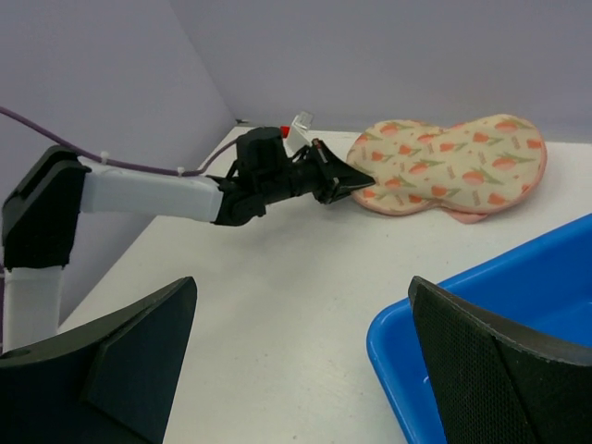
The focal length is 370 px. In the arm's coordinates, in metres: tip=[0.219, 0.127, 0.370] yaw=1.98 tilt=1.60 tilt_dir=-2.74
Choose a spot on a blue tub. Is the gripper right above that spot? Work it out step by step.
Blue tub: pixel (537, 284)
Going straight down, the gripper lands at: (401, 416)
Gap right in the image ≈ 0.162 m
Gap up in the image ≈ 0.133 m
Image right, in the arm's axes = (cos(yaw), sin(yaw)) = (cos(1.98), sin(1.98)) = (-0.398, 0.917)
Image up, in the arm's axes = (-sin(yaw), cos(yaw)) = (-0.917, -0.398)
Move = gap right × image right + gap up × image up = 0.162 × (-0.398, 0.917) + 0.133 × (-0.917, -0.398) = (-0.186, 0.096) m
Goal = tip + move = (0.219, 0.127) + (-0.186, 0.096) = (0.033, 0.223) m
Distance to move = √((-0.186)² + 0.096²) = 0.209 m
Lined up (within 0.02 m)? 0.209 ≥ 0.02, so no
